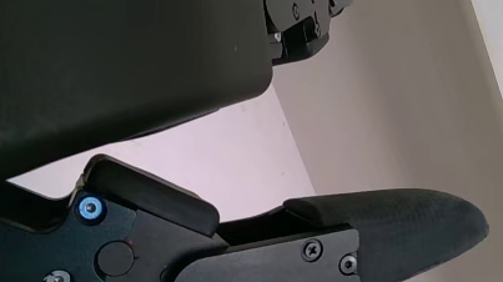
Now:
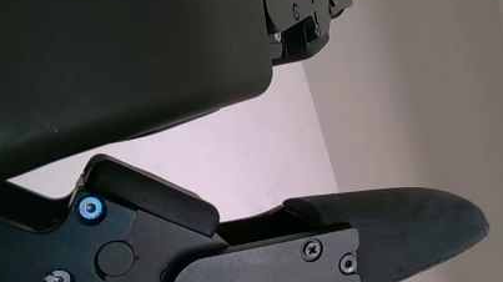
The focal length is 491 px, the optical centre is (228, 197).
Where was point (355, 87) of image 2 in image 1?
[330, 118]
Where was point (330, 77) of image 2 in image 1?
[305, 110]
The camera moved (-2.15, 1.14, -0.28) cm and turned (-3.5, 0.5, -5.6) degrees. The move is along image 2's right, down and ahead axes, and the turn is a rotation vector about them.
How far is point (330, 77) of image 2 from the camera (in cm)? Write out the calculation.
In image 1: (305, 110)
Lens distortion: small
With the camera's turn undone = (305, 110) rotated by (3.5, -0.5, 5.6) degrees = (311, 87)
Shift in x = 311 - 330 = -19 px
Pixels from centre = 311 - 228 = 83 px
Depth = (focal length · move right - pixels from centre · move ahead) / shift = (491 · (-2.15) - 83 · (-0.28)) / (-19) = (-1055.65 - (-23.24)) / (-19) = -1032.41 / (-19) = 54.3 cm
